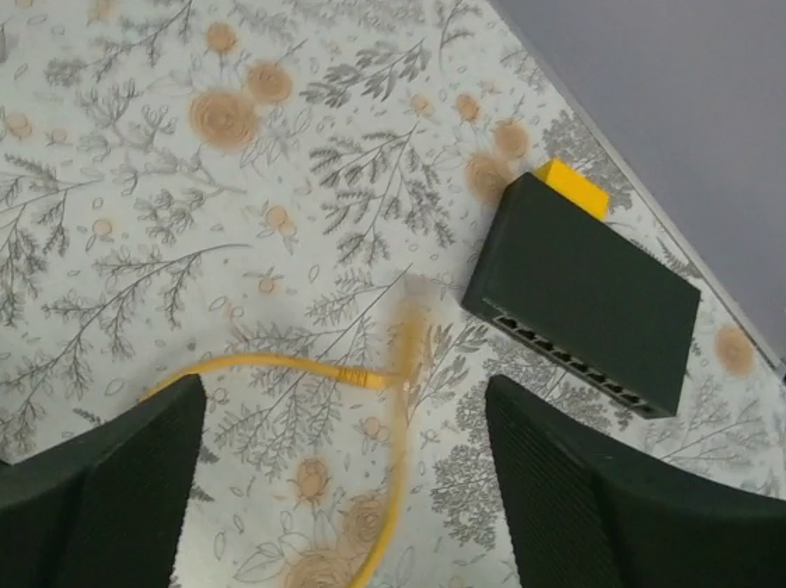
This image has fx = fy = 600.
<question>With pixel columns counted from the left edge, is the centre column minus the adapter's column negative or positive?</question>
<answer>negative</answer>
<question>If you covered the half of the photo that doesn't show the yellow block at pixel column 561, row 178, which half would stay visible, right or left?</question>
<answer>right</answer>
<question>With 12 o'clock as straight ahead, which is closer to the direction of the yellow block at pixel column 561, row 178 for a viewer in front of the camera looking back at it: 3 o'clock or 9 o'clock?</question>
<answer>9 o'clock</answer>
